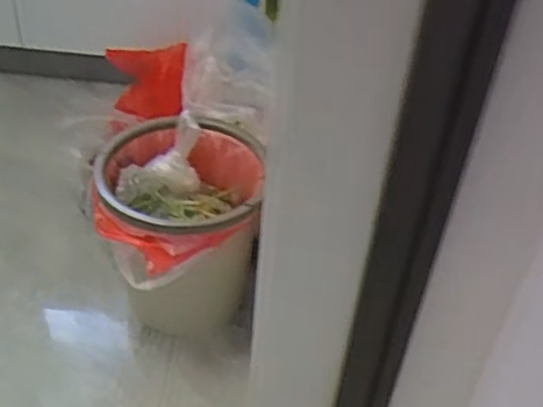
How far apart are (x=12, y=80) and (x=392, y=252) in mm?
1512

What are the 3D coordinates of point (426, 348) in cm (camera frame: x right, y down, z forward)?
(18.8, 17.6, 84.9)

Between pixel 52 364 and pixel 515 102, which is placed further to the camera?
pixel 52 364

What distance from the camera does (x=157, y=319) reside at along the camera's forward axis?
118.5 centimetres

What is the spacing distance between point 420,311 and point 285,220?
193mm

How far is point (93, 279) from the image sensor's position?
127.6 centimetres

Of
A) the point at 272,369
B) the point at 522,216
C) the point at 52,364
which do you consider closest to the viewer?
the point at 522,216

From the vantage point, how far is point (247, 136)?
119.0 cm

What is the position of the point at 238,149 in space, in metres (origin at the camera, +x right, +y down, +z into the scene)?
(-0.054, -0.090, 1.168)

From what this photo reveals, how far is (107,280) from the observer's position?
126.1 cm

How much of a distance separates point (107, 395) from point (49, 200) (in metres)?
0.547

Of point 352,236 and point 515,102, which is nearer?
point 515,102

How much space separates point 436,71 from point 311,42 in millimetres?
114

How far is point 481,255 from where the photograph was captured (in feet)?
2.401

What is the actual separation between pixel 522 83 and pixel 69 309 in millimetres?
921

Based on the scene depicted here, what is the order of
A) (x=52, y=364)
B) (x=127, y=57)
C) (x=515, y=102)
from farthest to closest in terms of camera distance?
1. (x=127, y=57)
2. (x=52, y=364)
3. (x=515, y=102)

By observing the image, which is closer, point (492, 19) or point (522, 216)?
point (492, 19)

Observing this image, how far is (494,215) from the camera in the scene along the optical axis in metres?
0.681

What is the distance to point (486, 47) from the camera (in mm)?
594

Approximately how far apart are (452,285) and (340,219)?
0.485 feet

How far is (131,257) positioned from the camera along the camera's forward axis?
1.054m

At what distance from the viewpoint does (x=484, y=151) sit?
0.614 m

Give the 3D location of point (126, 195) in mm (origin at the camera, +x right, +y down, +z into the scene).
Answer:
(-229, -12, 1102)
